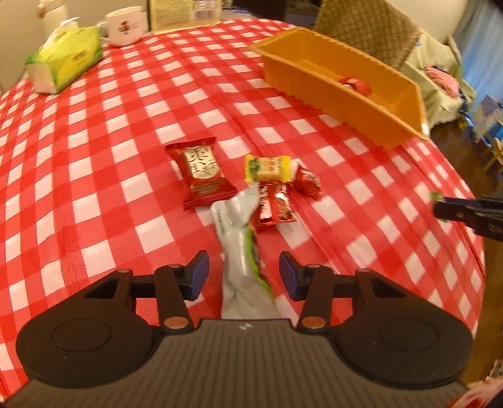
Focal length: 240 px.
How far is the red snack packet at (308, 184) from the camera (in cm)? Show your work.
Real size ≈ 2.2 cm
Edge pixels: (304, 194), (313, 173)
Size in pixels = √((313 - 304)² + (194 - 173)²) = 23 px
Distance from the camera = focal length · real size / size in pixels = 240 · 2.2 / 23 = 23.0 cm
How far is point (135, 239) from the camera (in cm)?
18.4
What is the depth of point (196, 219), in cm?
20.2
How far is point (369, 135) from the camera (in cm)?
29.8
